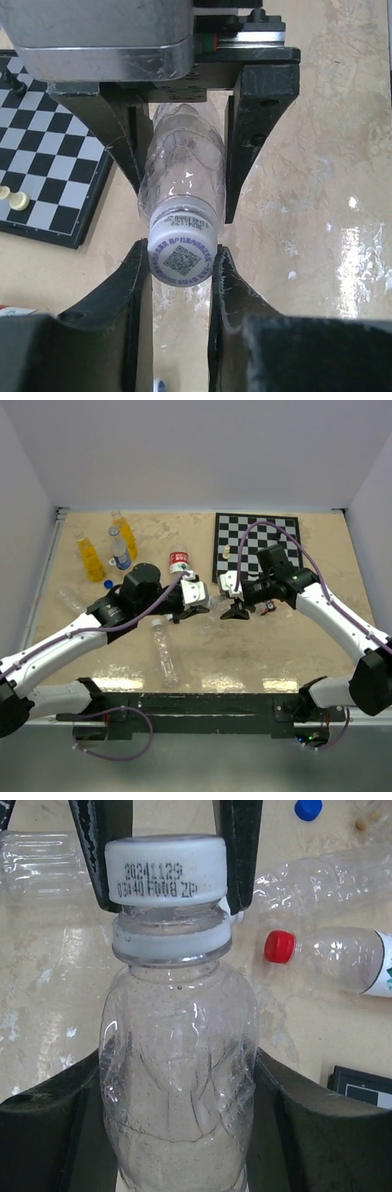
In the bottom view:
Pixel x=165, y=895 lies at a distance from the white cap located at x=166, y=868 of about 0.6 cm.
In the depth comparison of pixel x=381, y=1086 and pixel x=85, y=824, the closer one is pixel x=85, y=824.
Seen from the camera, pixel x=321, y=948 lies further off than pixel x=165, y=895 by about 24.1 cm.
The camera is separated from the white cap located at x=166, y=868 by 7.1 cm.
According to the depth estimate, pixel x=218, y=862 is 7.6 cm from the camera.
